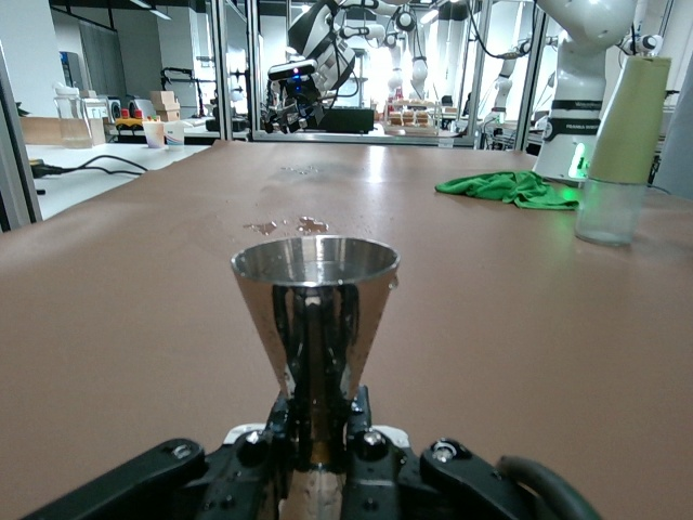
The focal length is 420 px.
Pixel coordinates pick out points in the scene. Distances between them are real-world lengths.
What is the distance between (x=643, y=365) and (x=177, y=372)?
1.080 feet

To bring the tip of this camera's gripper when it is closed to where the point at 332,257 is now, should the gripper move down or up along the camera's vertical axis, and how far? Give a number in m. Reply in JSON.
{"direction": "up", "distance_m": 0.065}

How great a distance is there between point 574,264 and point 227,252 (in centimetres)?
40.6

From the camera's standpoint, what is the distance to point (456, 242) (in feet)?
1.820

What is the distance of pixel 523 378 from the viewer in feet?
0.930

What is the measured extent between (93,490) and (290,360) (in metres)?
0.053

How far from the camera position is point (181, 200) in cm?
72.0

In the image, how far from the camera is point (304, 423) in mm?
124

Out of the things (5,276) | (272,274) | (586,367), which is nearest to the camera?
(272,274)

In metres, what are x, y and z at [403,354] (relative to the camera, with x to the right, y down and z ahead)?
(0.039, 0.066, 0.305)

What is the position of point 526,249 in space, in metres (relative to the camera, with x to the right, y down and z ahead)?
(0.226, -0.019, 0.535)

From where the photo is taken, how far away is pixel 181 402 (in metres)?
0.249

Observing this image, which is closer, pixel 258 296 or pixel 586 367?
pixel 258 296

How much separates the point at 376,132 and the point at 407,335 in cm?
217.2

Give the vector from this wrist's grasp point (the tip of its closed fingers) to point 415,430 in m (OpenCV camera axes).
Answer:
(0.047, 0.031, 0.070)

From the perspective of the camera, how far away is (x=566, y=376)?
28.6 cm

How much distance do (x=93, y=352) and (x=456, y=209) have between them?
58.6 centimetres

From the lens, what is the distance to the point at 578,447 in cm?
22.7

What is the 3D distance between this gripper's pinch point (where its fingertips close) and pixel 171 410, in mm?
124

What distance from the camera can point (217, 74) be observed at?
156.4cm

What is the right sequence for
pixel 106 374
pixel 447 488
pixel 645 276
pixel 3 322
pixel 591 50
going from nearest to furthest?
pixel 447 488 → pixel 106 374 → pixel 3 322 → pixel 645 276 → pixel 591 50

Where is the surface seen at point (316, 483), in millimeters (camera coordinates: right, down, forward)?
(-10, 67, 128)

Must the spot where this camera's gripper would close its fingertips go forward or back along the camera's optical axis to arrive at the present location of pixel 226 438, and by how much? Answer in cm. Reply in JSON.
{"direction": "forward", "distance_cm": 3.9}

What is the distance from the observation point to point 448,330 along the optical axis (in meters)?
0.340

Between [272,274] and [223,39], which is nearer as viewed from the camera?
[272,274]

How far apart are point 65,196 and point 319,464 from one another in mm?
831

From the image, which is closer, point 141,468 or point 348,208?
point 141,468
